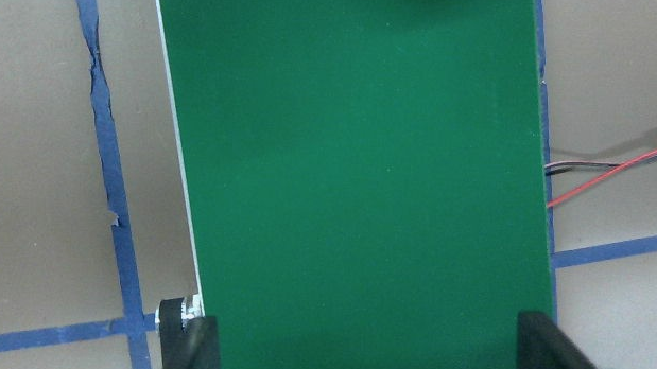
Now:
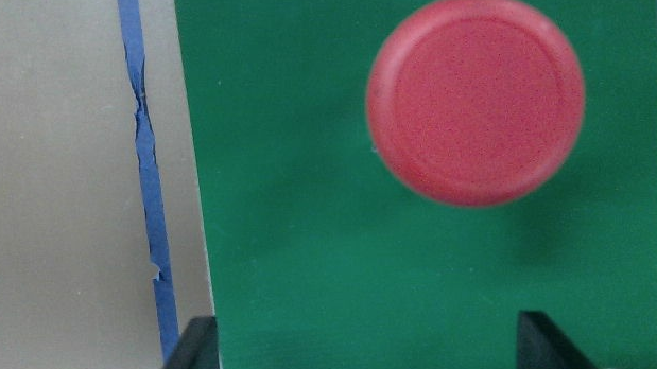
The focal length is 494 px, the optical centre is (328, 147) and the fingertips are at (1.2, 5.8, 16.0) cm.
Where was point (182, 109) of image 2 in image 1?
[138, 65]
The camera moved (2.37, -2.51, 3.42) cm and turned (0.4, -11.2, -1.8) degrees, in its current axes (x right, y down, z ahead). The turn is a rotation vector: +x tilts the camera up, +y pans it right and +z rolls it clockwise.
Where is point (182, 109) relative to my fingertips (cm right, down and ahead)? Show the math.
In image 1: (138, 65)
Lens distortion: small
Corrected for the turn = (138, 65) rotated by (-0.4, 11.2, 1.8) degrees = (245, 69)
Parallax in x = 245 − 182 = 63 px
Pixels from centre = 245 − 328 = -83 px
Depth = (focal length × move right − pixels from centre × move ahead) / parallax = (494 × 2.37 − (-83) × 3.42) / 63 = (1170.78 − (-283.86)) / 63 = 1454.64 / 63 = 23.1 cm
Right of the camera = (x − centre x) × depth / focal length = (182 − 328) × 23.1 / 494 = -6.8 cm
Down from the camera = (y − centre y) × depth / focal length = (109 − 147) × 23.1 / 494 = -1.8 cm
From the fingertips = (right, down, depth) − fingertips = (-6.8, -1.8, 23.1) − (1.2, 5.8, 16.0) = (-8.0, -7.6, 7.1) cm
Would the fingertips close on that exact spot? no
